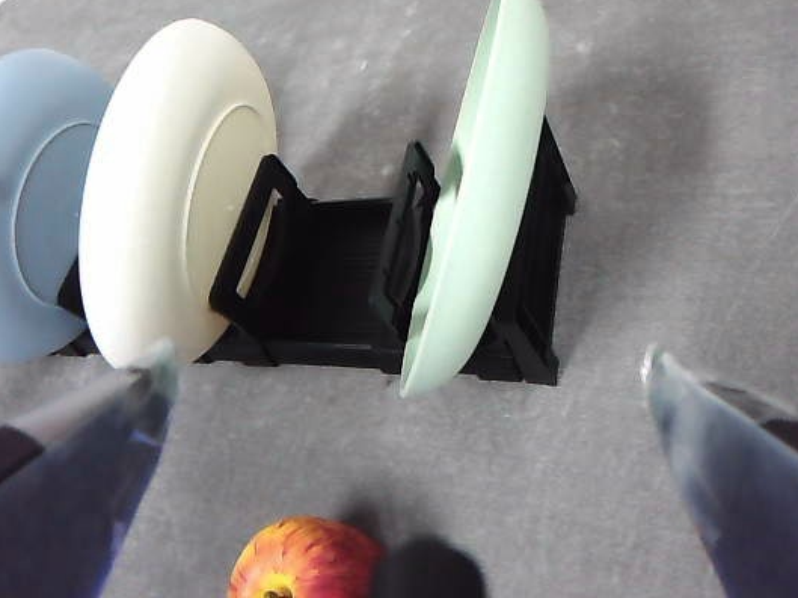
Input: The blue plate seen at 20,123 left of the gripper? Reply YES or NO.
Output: YES
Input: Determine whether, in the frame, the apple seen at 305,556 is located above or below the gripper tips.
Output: The apple seen at 305,556 appears below the gripper tips in the frame.
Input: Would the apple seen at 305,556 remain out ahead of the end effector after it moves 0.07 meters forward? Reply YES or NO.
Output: YES
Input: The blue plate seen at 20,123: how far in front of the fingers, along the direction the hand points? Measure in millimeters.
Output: The blue plate seen at 20,123: 268 millimeters.
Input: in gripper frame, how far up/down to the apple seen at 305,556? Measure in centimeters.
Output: Shift 15.8 centimeters down.
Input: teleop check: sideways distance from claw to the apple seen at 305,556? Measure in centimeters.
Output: 4.6 centimeters left, more or less.
